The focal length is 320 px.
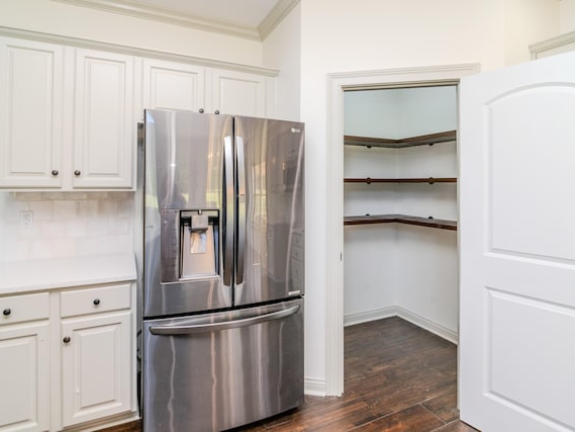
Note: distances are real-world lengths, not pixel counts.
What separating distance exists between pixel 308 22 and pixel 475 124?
1306 mm

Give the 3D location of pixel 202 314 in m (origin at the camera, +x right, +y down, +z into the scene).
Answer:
(-0.47, 0.54, 1.79)

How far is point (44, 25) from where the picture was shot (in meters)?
2.22

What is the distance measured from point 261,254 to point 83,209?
4.62ft

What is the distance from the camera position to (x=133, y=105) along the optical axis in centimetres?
213

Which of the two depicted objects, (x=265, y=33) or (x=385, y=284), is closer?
(x=265, y=33)

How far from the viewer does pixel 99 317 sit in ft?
5.93

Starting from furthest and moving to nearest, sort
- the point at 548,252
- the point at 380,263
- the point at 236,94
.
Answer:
the point at 380,263
the point at 236,94
the point at 548,252

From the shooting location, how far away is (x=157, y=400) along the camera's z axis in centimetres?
171

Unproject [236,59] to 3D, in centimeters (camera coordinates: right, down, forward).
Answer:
(-43, -135, 281)

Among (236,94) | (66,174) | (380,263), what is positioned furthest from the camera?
(380,263)

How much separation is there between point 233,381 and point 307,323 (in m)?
0.64

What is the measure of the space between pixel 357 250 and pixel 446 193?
1.04 meters

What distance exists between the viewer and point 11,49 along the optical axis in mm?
1873

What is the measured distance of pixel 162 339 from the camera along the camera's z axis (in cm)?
172

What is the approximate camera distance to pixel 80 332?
1779 mm

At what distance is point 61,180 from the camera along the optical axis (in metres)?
2.00

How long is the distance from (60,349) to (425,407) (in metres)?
2.23

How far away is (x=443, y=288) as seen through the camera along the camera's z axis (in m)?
3.13

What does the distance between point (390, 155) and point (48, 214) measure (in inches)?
125

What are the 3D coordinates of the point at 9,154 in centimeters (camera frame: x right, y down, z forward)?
(-160, -35, 189)

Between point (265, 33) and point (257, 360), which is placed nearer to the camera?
point (257, 360)

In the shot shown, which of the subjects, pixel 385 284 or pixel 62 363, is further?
pixel 385 284
